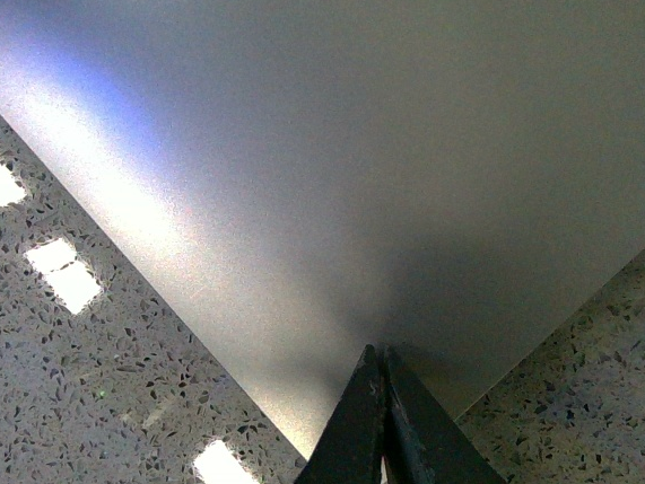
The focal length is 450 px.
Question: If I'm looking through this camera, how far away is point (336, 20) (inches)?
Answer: The estimated depth of point (336, 20) from the camera is 4 inches.

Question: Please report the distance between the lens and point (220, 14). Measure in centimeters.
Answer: Point (220, 14) has a depth from the camera of 12 centimeters.

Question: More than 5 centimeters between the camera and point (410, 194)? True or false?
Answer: true

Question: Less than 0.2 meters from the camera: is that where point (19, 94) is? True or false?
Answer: true

